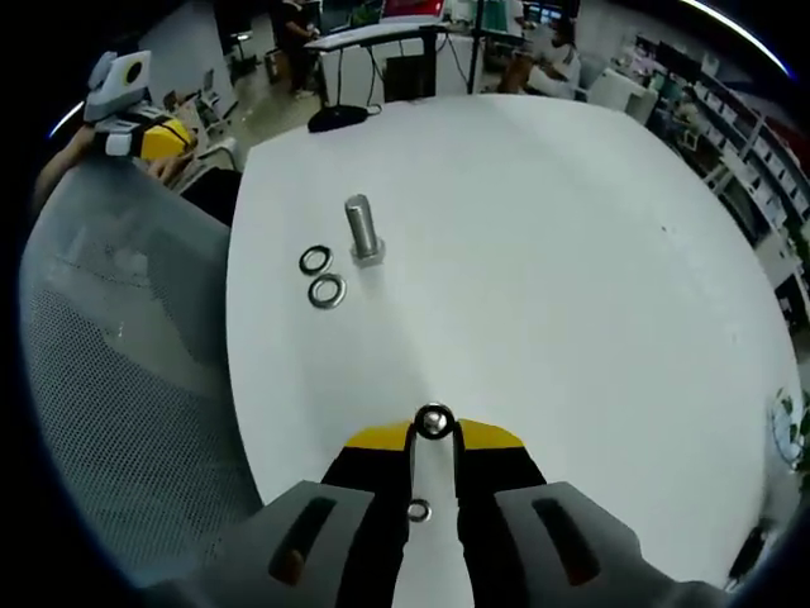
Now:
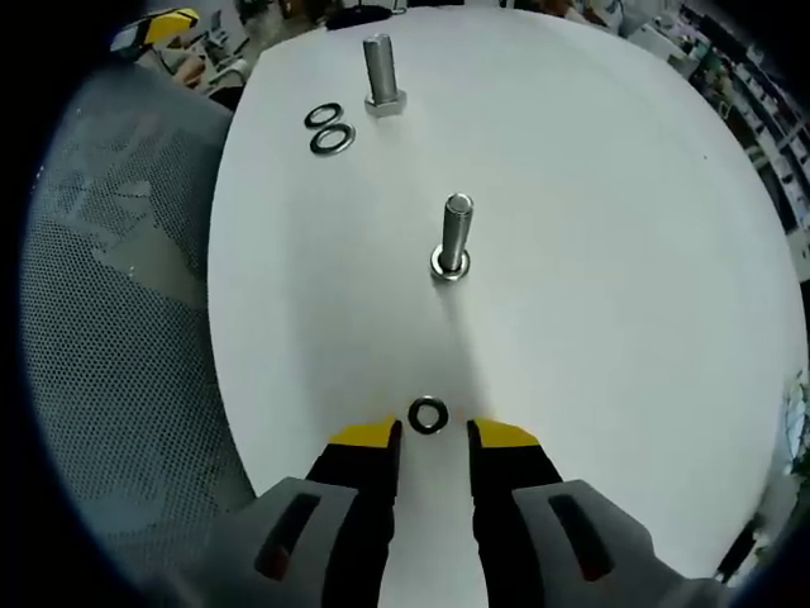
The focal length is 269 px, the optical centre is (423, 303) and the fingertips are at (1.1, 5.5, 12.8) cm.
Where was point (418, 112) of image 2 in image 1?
[398, 256]
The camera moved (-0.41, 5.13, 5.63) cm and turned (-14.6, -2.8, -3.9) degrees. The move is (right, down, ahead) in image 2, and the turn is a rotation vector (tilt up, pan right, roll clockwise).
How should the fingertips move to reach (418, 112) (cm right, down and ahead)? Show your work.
In image 1: (398, 256)
Lens distortion: too large to triangulate
Depth ≈ 17.5 cm
Right of the camera ≈ -0.4 cm
Down from the camera ≈ -15.3 cm
From the fingertips = (right, down, depth) - fingertips = (-0.4, -15.3, 17.5) - (1.1, 5.5, 12.8) = (-1.5, -20.8, 4.7) cm
Between the fingers? no
